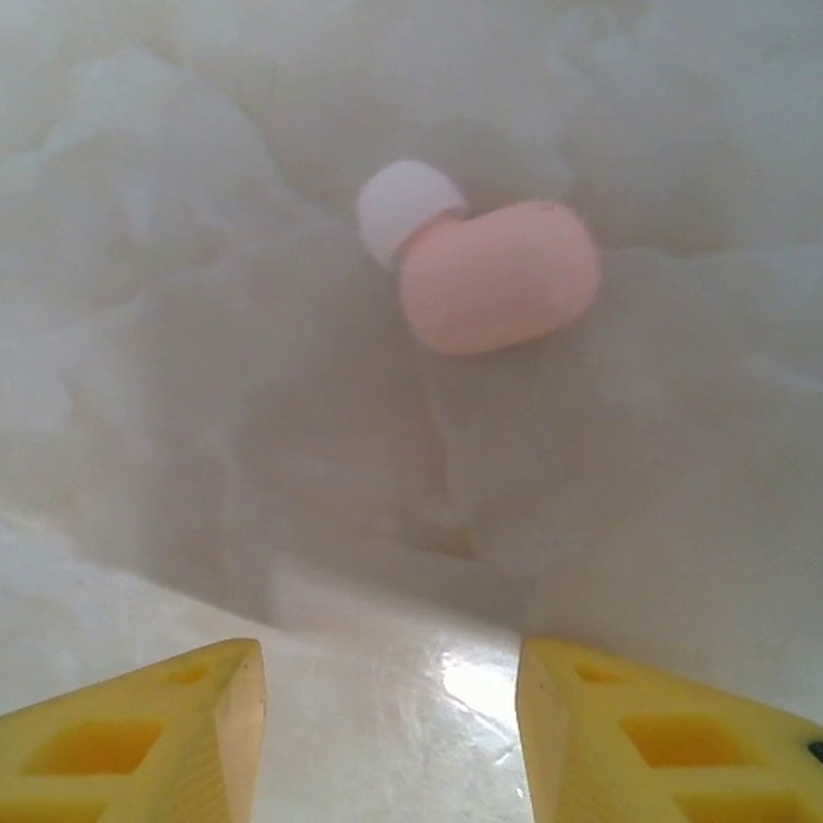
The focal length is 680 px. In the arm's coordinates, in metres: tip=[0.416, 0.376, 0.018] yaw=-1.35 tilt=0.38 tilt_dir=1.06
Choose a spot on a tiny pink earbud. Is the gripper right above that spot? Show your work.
Tiny pink earbud: at (501, 278)
Spot straight below the gripper: (401, 655)
Error right in the image ≈ 0.012 m
Error up in the image ≈ 0.053 m
Image right, in the arm's axes = (cos(yaw), sin(yaw)) = (cos(-1.35), sin(-1.35)) = (0.219, -0.976)
Image up, in the arm's axes = (-sin(yaw), cos(yaw)) = (0.976, 0.219)
Move = error right × image right + error up × image up = 0.012 × (0.219, -0.976) + 0.053 × (0.976, 0.219) = (0.054, 0.000) m
New position = tip + move = (0.416, 0.376) + (0.054, 0.000) = (0.470, 0.376) m
Distance to move = √(0.054² + 0.000²) = 0.054 m
Lined up (within 0.02 m)? 0.054 ≥ 0.02, so no
